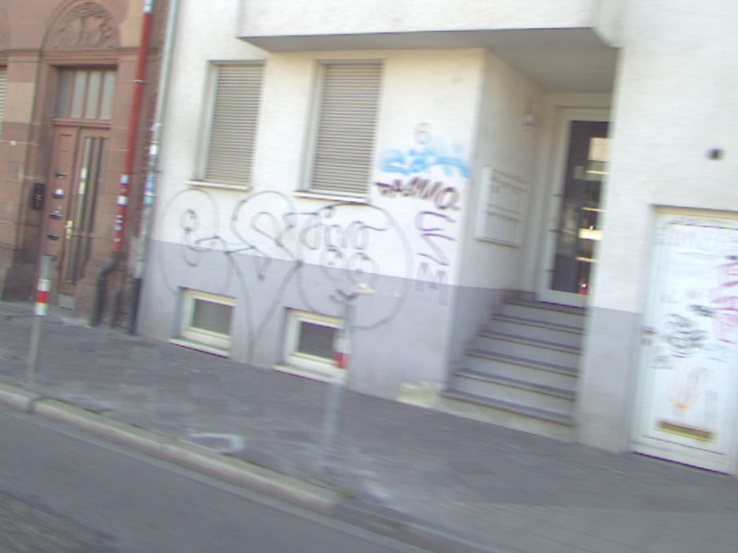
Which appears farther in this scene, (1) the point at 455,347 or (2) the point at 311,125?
(2) the point at 311,125

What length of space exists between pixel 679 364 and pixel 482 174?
2529 mm

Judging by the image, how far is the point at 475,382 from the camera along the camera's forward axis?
7.83m

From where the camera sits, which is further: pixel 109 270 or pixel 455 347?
pixel 109 270

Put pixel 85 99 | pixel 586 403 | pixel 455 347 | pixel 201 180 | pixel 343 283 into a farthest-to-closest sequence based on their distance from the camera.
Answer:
1. pixel 85 99
2. pixel 201 180
3. pixel 343 283
4. pixel 455 347
5. pixel 586 403

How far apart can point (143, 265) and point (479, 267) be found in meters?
4.31

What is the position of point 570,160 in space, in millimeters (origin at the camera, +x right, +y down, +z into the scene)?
(2592, -1440, 10246)

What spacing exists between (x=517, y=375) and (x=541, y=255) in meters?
1.90

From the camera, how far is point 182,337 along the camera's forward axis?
9.82 metres

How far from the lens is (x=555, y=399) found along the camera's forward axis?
741cm

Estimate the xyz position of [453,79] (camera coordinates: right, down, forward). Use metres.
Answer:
(0.84, -1.89, 7.87)

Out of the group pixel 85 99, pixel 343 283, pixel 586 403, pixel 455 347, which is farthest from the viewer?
pixel 85 99

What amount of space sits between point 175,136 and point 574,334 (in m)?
5.28

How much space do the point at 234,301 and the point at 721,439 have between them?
17.7 feet

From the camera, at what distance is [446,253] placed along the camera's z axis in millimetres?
7843

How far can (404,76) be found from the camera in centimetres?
820

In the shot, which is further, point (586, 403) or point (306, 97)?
point (306, 97)

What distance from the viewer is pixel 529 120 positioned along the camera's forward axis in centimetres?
872

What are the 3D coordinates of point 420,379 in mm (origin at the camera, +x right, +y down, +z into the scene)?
(513, 974, 7938)

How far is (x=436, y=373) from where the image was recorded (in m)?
7.83

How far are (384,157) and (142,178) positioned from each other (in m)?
3.60

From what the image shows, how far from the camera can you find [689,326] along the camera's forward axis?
267 inches

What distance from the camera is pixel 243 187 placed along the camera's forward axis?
9.35 m
